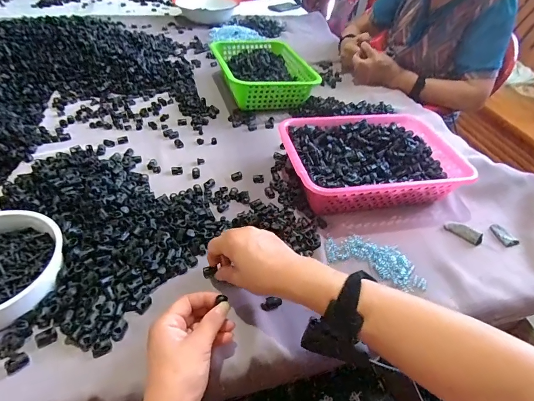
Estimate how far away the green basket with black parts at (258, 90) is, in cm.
86.3
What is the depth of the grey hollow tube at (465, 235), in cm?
54.9
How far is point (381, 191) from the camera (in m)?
0.578
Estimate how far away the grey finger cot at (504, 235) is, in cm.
56.5
